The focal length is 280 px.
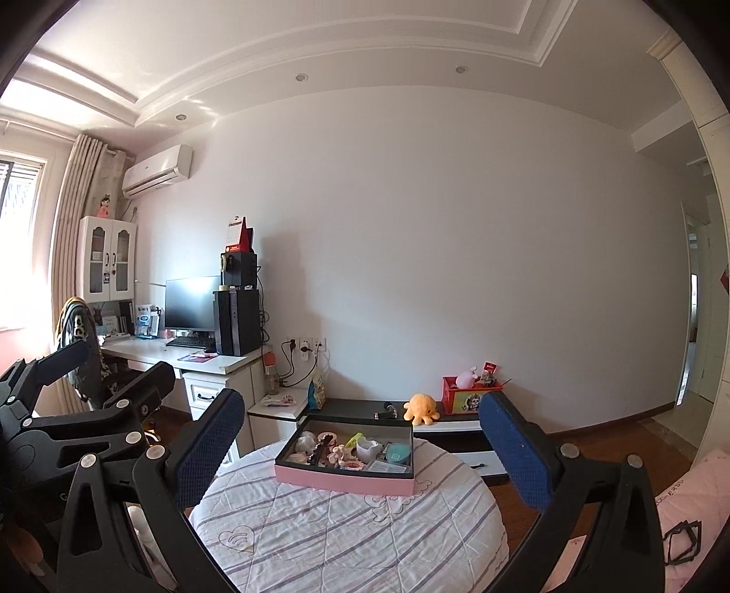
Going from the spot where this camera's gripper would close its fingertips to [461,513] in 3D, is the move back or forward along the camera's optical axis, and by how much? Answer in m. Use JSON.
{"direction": "forward", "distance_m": 0.259}

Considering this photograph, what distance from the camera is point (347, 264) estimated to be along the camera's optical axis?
169.8 cm

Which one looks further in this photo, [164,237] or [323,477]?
[164,237]

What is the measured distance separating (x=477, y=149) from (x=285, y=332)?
69.72 inches

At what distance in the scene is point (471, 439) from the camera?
4.300 ft

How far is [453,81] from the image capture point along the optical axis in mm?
1420

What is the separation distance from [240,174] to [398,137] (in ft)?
3.802

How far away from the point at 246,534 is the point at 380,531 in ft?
0.745

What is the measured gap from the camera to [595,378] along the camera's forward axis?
1.517m

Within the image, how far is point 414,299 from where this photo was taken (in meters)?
1.662

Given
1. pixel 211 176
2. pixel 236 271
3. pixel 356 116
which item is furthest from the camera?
pixel 211 176

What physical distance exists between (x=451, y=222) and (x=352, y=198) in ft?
2.081

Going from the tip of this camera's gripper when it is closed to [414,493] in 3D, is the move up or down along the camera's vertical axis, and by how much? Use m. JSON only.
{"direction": "down", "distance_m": 0.323}

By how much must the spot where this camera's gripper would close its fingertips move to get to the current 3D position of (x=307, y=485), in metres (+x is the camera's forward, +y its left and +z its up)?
(0.364, 0.108, -0.318)

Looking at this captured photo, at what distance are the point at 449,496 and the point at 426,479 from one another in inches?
3.02

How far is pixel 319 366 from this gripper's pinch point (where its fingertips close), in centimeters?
166.8

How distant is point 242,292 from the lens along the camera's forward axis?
1.488 metres

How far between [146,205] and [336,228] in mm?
1886

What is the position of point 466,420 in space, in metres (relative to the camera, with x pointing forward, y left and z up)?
(1.377, -0.584, -0.588)

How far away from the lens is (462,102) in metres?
1.513

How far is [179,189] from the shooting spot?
184.0cm

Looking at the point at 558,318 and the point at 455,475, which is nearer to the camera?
the point at 455,475

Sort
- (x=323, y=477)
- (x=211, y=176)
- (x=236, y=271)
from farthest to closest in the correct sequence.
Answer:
(x=211, y=176), (x=236, y=271), (x=323, y=477)

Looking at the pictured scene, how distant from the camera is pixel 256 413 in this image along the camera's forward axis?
1422 millimetres

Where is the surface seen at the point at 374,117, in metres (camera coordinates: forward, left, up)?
(1.611, -0.102, 1.347)

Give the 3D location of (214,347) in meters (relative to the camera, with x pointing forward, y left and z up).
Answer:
(1.579, 0.901, -0.217)
